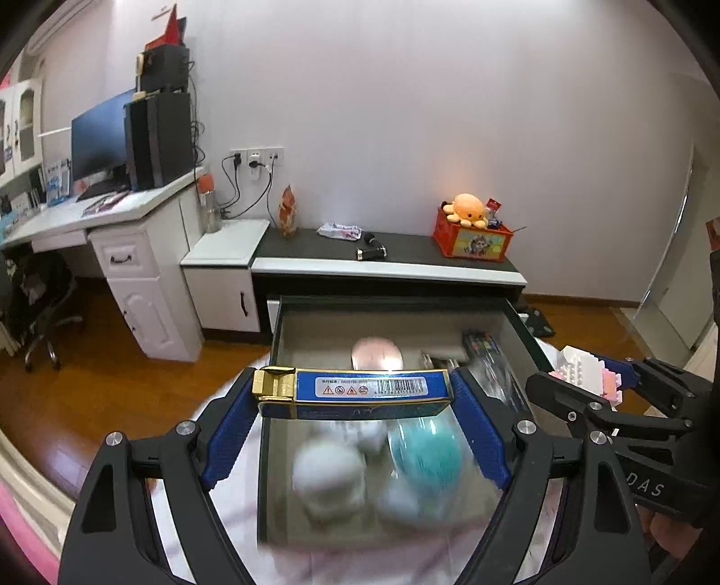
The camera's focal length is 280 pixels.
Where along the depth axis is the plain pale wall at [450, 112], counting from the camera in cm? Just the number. 97.7
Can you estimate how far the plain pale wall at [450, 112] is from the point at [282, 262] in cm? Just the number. 98.2
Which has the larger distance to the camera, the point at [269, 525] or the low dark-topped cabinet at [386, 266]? low dark-topped cabinet at [386, 266]
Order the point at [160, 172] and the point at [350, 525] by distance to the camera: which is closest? point at [350, 525]
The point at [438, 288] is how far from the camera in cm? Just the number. 108.8
